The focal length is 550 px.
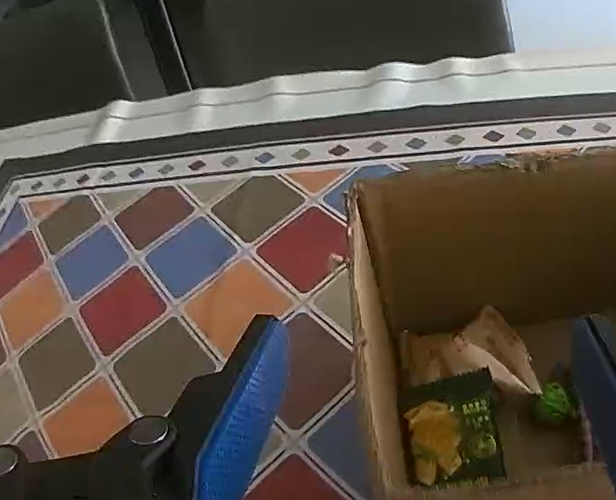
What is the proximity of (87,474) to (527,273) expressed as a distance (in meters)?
0.267

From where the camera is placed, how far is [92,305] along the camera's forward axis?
0.447 meters

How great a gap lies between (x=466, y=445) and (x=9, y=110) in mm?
823

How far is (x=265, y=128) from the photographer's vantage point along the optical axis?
1.839 feet

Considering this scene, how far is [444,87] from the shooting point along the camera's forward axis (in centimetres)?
54.5

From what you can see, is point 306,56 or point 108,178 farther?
point 306,56

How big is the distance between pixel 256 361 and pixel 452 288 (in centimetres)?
21.8

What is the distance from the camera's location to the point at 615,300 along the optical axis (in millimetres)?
316

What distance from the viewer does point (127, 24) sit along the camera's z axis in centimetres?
152.4

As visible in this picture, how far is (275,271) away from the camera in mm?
428

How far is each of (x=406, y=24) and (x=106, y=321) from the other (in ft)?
1.483

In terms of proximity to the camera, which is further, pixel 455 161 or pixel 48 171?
pixel 48 171

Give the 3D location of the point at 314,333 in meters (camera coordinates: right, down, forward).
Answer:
(0.003, 0.059, 0.383)

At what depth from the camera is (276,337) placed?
115 mm

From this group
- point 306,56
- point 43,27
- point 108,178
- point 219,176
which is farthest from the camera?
point 43,27

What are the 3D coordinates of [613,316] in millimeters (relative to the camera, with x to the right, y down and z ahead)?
(197, 49, 317)

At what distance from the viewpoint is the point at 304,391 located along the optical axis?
0.356 meters

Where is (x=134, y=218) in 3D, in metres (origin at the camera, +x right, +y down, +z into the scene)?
(-0.168, -0.026, 0.508)

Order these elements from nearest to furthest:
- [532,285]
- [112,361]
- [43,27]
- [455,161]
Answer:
1. [532,285]
2. [112,361]
3. [455,161]
4. [43,27]

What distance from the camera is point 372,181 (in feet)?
0.805

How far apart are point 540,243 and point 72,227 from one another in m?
0.444

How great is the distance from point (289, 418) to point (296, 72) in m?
0.424

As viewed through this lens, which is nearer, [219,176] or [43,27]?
[219,176]
